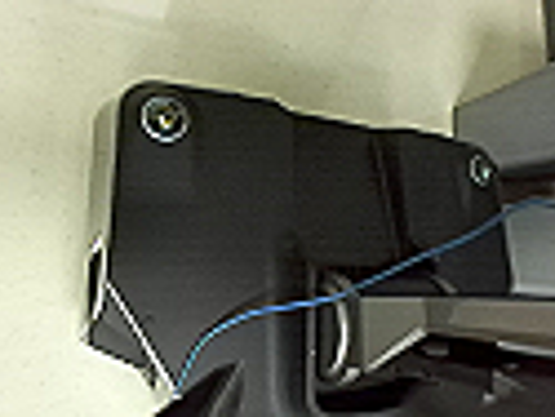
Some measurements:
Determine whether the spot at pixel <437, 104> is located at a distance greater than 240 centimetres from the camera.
no

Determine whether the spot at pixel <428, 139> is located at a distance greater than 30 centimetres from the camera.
yes

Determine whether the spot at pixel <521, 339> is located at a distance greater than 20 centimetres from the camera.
yes

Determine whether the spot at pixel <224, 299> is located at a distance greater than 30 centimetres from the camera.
yes

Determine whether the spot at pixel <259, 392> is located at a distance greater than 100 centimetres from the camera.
no

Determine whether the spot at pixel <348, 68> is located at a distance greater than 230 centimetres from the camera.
no

